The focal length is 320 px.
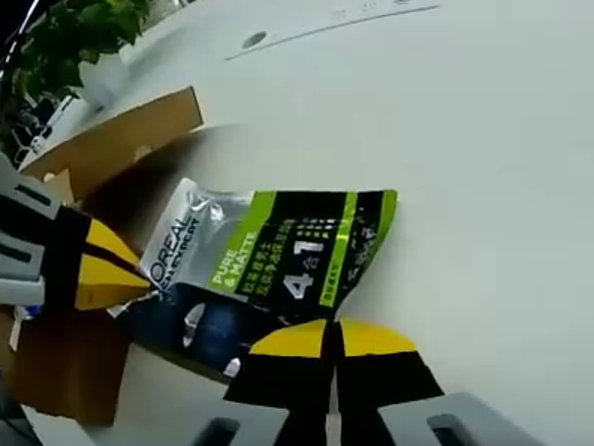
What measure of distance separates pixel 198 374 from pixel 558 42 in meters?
0.373

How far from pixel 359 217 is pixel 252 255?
0.207ft

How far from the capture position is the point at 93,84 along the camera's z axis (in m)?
0.555

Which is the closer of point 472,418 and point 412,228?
point 472,418

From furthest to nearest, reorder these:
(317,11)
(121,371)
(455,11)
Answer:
(317,11), (455,11), (121,371)

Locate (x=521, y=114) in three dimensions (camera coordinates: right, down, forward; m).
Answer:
(0.145, -0.067, 0.157)

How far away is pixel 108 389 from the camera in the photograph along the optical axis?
0.619ft

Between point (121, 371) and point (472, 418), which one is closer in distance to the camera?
point (472, 418)

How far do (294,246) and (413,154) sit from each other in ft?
0.303

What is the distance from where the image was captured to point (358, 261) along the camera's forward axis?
151 millimetres

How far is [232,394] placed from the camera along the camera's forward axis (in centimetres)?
7.1

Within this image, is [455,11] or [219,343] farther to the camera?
[455,11]

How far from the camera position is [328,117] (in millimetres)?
234

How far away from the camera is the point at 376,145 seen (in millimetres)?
199

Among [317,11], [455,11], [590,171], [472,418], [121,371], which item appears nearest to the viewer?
[472,418]

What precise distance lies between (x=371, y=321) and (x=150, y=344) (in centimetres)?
16.1

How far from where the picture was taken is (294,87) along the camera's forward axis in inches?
10.87

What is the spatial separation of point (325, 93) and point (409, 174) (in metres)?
0.118

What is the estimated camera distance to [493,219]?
0.463 ft

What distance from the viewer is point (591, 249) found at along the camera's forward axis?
105 mm

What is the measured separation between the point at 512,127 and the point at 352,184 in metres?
0.111

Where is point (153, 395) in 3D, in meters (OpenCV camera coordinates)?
(-0.103, 0.123, 0.181)

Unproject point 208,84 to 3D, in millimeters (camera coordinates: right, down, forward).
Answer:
(-119, -175, 370)
